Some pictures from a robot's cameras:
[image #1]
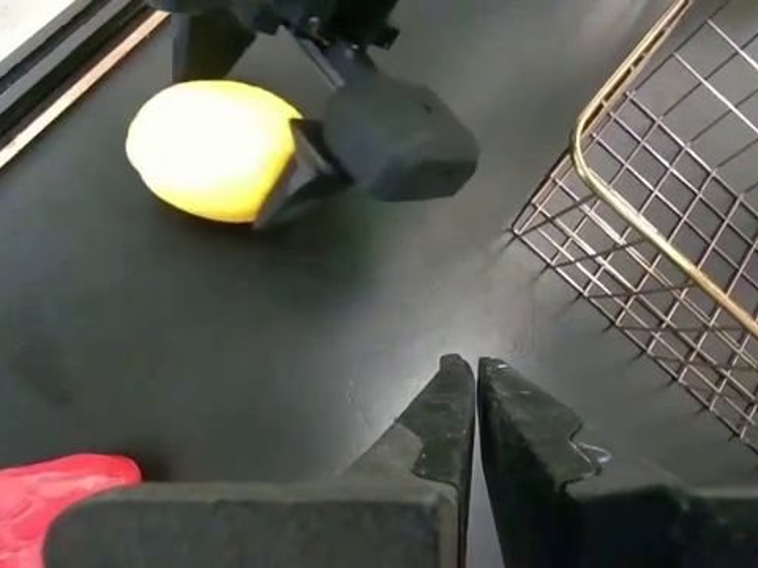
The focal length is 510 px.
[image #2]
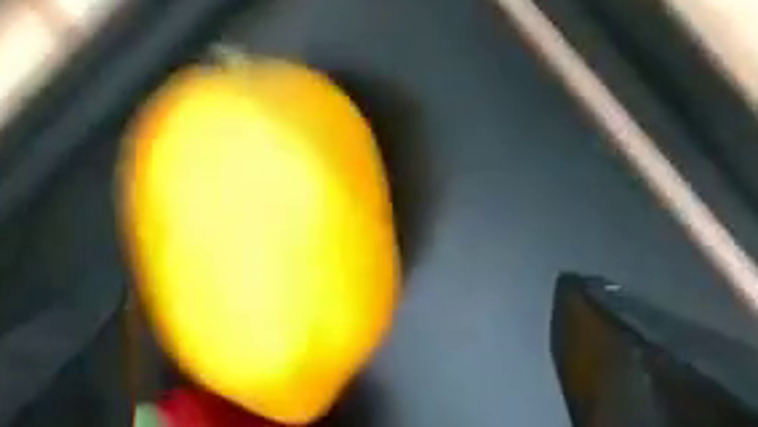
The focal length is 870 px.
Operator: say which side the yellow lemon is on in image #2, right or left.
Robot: left
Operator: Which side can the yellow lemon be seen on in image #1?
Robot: left
